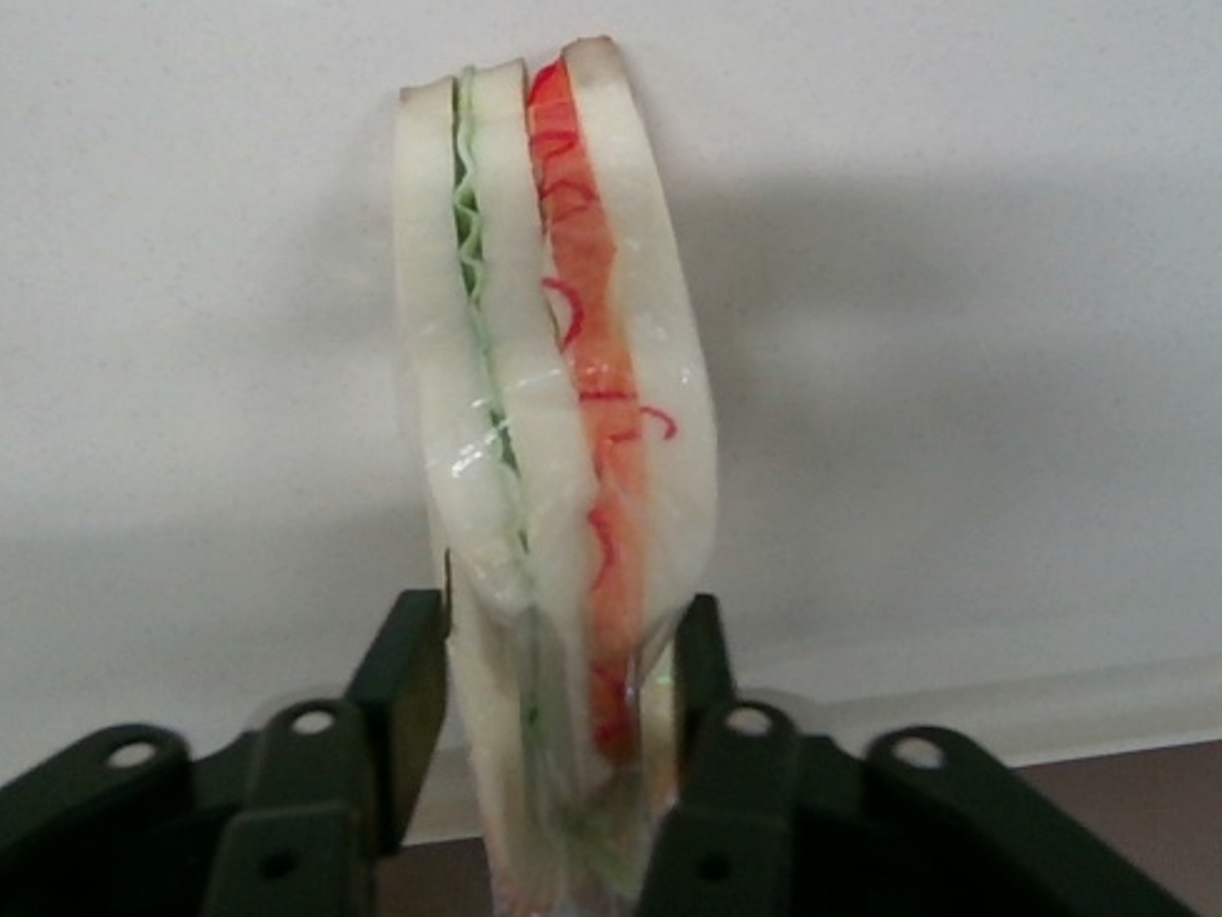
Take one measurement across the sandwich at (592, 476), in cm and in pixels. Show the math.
True size ≈ 4.6 cm
Opposite edges: (429, 502), (716, 458)
Apparent size = √((716 − 429)² + (502 − 458)²) = 290 px
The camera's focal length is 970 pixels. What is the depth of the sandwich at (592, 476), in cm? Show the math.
Distance from the camera = focal length × true size ÷ apparent size = 970 × 4.6 ÷ 290 = 15.4 cm
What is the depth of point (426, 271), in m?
0.18
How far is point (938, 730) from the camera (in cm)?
11.0
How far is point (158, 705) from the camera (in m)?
0.24
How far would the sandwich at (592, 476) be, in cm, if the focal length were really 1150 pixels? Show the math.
Distance from the camera = focal length × true size ÷ apparent size = 1150 × 4.6 ÷ 290 = 18.2 cm
